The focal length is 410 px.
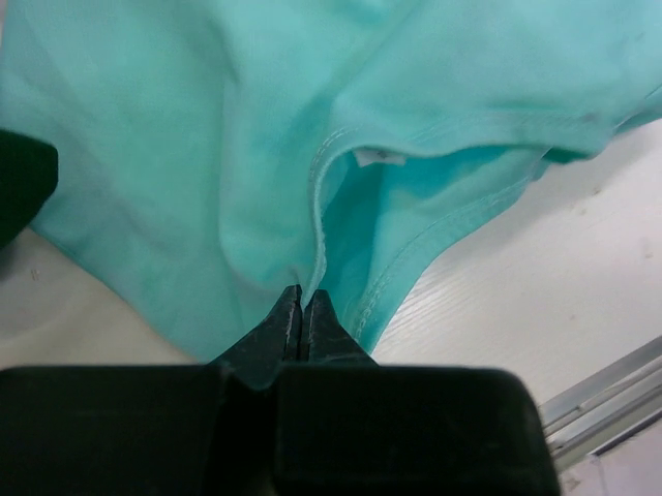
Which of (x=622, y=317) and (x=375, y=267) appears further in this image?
(x=622, y=317)

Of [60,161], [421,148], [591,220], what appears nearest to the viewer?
[421,148]

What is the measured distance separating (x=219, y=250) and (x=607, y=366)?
0.254 m

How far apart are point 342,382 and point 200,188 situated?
0.183 m

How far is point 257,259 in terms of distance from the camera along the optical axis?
190mm

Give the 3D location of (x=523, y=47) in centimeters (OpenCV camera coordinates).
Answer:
(8.5, -8.7, 17.1)

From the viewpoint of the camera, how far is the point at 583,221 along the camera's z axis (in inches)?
10.00

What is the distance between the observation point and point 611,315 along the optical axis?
25.9 cm

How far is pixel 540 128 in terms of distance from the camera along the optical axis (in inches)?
7.01

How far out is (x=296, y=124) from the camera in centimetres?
18.4

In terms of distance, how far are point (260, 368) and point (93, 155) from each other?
160 millimetres

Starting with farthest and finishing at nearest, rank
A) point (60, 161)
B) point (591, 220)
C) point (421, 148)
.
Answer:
point (591, 220) → point (60, 161) → point (421, 148)

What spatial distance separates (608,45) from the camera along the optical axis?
0.182 m

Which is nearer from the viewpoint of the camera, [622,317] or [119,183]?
[119,183]

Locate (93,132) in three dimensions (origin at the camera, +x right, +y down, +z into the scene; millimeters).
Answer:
(-106, -55, 185)

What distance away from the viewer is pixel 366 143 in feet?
0.527

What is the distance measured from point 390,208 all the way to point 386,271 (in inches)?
1.20

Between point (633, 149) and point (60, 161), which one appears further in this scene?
point (633, 149)

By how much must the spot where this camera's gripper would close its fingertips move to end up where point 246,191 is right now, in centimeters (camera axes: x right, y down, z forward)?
(-3.0, -4.5, 3.8)

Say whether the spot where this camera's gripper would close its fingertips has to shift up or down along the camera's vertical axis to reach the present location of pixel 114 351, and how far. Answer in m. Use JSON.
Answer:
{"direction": "down", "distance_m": 0.037}

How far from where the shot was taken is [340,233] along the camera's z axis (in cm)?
19.3

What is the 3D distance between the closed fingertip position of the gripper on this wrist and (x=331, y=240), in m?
0.051

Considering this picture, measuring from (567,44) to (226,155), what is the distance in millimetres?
159

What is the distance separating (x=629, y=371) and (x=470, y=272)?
131 millimetres

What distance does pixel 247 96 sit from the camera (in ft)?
0.590

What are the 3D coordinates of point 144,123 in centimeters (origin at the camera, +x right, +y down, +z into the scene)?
(-8.4, -6.0, 19.0)

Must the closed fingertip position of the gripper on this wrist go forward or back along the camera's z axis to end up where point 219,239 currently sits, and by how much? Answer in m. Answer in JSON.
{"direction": "forward", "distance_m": 0.043}
